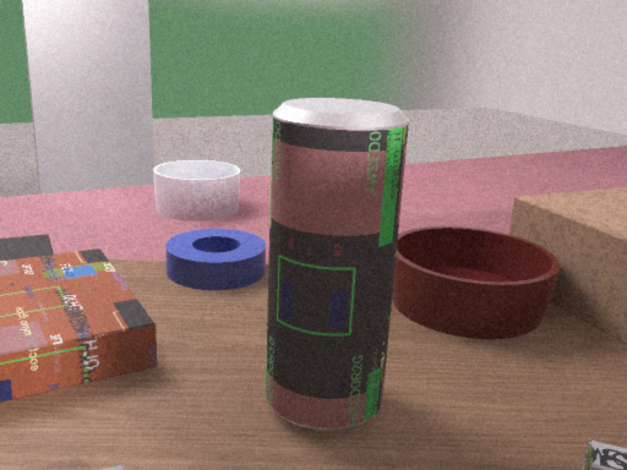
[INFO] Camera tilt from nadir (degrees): 71
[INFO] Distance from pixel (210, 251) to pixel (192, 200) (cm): 10
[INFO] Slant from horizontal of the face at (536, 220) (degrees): 90
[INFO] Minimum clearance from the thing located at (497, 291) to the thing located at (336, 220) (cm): 7
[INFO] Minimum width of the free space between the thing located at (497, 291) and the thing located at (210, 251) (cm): 8
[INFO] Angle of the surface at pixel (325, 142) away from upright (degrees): 0
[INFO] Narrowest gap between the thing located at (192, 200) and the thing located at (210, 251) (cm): 8
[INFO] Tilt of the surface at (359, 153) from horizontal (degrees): 90
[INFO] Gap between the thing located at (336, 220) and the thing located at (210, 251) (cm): 11
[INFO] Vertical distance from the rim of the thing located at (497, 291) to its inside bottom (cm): 3
